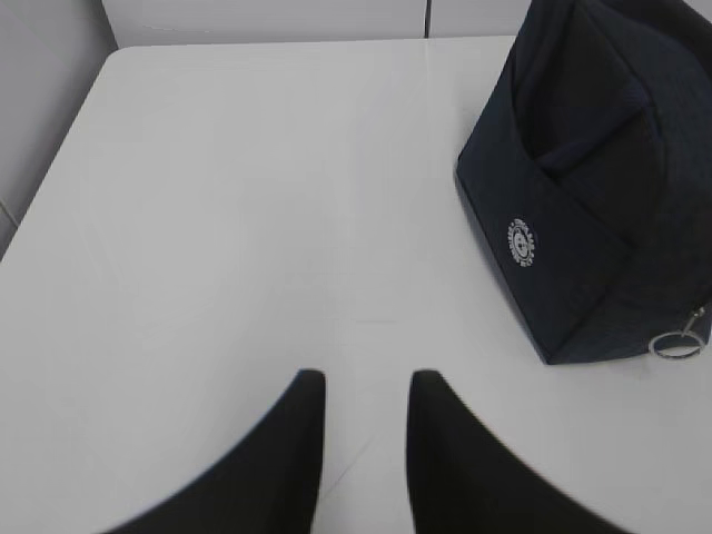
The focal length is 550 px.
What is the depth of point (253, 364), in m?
0.38
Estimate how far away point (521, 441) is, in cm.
34.3
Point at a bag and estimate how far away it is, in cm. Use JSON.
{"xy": [584, 166], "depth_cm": 31.9}
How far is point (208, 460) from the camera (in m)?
0.34
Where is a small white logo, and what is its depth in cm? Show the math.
Pixel: (523, 247)
Opposite edges: (521, 220), (521, 265)
Apparent size = 265 - 220 = 45 px
Real size ≈ 3.1 cm
Distance = focal length * real size / apparent size = 550 * 3.1 / 45 = 37.9 cm
